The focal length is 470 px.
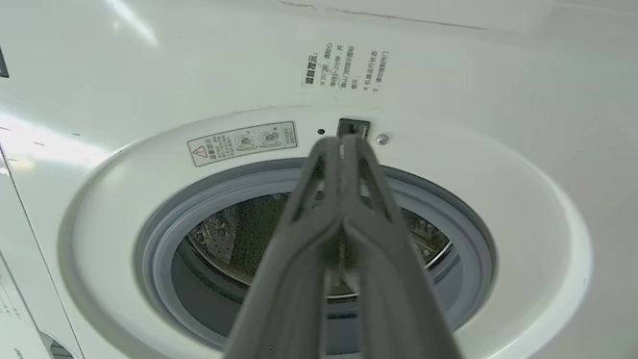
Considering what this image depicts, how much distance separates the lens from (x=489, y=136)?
0.309 meters

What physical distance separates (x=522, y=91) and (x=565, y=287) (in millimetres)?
265

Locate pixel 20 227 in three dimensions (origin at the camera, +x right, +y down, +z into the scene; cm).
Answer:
(-23.9, 3.8, 39.2)

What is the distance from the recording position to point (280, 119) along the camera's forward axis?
328mm

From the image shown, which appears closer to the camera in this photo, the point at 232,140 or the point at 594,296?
the point at 232,140

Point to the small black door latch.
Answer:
[353,125]

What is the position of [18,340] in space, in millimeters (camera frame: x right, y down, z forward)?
(-321, 171, 533)

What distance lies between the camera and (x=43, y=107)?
0.302 meters

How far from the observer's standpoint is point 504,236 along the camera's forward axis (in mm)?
419

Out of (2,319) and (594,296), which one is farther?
(2,319)

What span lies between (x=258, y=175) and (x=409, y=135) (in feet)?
0.390

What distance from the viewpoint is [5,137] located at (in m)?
0.322

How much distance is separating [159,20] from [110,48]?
0.036 m

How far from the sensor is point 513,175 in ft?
1.183

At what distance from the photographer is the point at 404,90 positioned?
0.284 m

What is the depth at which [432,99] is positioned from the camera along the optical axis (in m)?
0.289

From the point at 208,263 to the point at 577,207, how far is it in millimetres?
407

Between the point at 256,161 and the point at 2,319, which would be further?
the point at 2,319

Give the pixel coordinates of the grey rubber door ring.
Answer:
(159, 268)
